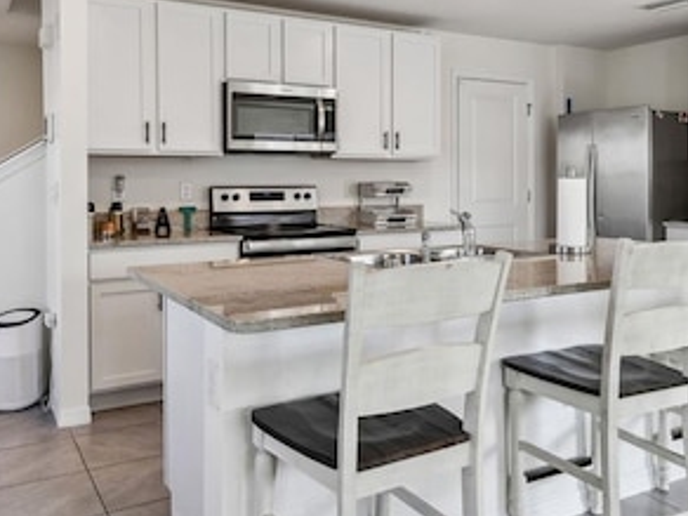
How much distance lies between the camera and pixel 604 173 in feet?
17.2

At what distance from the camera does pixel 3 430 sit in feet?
12.0

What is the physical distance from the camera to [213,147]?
169 inches

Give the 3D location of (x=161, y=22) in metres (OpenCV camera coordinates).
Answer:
(-1.01, -1.32, 4.02)

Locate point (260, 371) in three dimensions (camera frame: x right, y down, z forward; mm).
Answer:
(-215, 290, 1979)

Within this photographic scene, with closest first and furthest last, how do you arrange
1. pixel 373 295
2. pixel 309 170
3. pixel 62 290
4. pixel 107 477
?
1. pixel 373 295
2. pixel 107 477
3. pixel 62 290
4. pixel 309 170

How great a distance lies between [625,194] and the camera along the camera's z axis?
16.7ft

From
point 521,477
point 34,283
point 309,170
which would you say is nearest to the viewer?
point 521,477

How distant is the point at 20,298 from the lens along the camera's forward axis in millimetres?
4284

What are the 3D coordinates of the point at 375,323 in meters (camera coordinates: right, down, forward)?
(0.07, 0.13, 1.57)

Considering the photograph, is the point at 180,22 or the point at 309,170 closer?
the point at 180,22

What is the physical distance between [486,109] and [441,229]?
1.31m

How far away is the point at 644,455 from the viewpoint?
2.77m

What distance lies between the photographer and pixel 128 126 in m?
4.01

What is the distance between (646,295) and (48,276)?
305 centimetres

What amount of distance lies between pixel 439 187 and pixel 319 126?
1408 millimetres

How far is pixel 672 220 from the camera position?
16.4 ft

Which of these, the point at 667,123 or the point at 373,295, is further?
the point at 667,123

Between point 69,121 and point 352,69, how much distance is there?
1.88 meters

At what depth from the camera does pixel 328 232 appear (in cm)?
441

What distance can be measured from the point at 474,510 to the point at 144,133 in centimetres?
297

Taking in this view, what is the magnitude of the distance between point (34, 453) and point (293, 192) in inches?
88.9

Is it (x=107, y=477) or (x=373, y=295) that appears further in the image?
(x=107, y=477)
